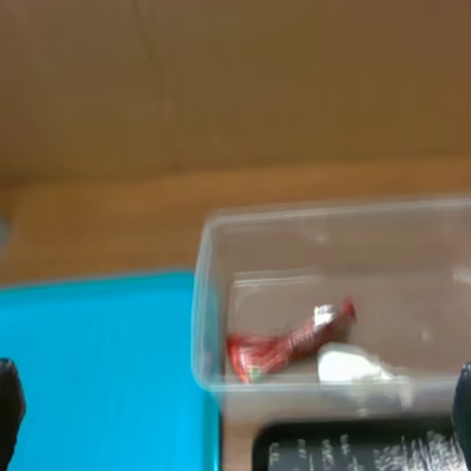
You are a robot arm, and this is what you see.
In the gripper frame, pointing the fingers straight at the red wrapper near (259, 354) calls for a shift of 2.2cm right and 23.6cm down.
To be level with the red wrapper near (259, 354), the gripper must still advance 28.0cm.
